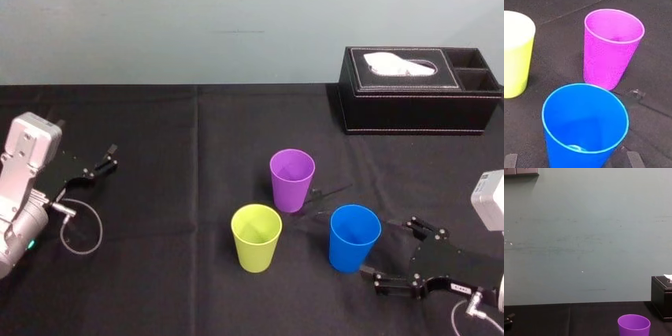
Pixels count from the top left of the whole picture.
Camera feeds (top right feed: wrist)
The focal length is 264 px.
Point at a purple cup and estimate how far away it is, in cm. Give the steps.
Position in the image: (612, 47)
Edges: (583, 39), (632, 56)
Size in pixels = sqrt((632 - 583)^2 + (56 - 39)^2) = 52 px
Real size ≈ 5.5 cm
Distance = focal length * real size / size in pixels = 264 * 5.5 / 52 = 27.9 cm
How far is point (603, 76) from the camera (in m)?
0.301
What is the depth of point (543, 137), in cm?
27.2
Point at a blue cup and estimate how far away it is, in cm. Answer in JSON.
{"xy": [582, 133], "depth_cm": 25.4}
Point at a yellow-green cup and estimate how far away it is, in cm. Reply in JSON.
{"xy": [504, 54], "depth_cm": 24.3}
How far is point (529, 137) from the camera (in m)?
0.270
